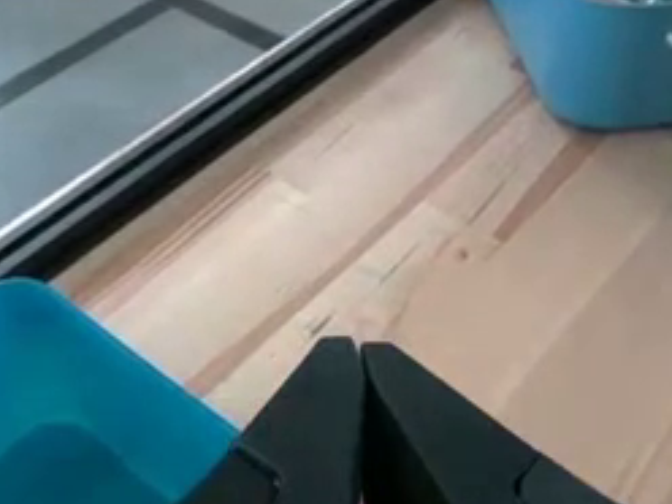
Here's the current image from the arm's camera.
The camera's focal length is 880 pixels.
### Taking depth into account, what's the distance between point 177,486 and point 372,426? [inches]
Somewhere around 9.3 in.

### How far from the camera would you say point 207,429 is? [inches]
10.2 in, roughly.

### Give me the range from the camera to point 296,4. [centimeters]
Roughly 225.5 cm from the viewpoint.

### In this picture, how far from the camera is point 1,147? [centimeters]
The camera is 185.9 cm from point 1,147.

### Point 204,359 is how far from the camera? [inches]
Around 13.8 in.

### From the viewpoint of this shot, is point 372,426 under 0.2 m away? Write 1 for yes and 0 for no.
1

